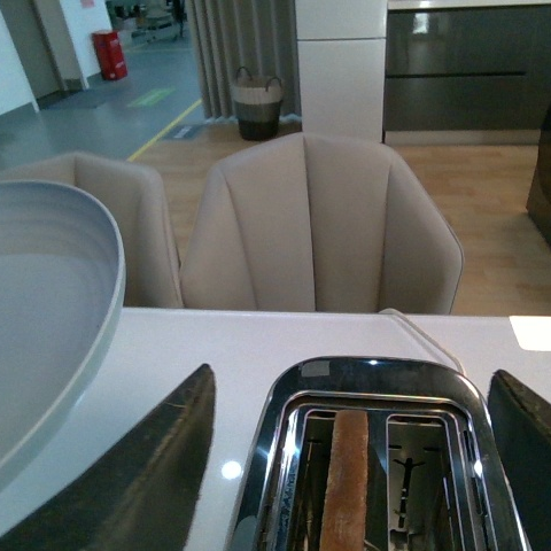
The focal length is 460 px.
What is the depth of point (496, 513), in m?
0.23
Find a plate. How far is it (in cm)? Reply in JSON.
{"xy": [18, 332], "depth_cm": 20.9}
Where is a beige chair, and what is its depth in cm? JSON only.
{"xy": [317, 218], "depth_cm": 85.7}
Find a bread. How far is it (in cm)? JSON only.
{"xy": [349, 481], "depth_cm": 20.6}
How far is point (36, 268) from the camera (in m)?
0.23
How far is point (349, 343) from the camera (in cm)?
64.0
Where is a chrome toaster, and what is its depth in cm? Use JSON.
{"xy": [375, 383], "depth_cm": 30.9}
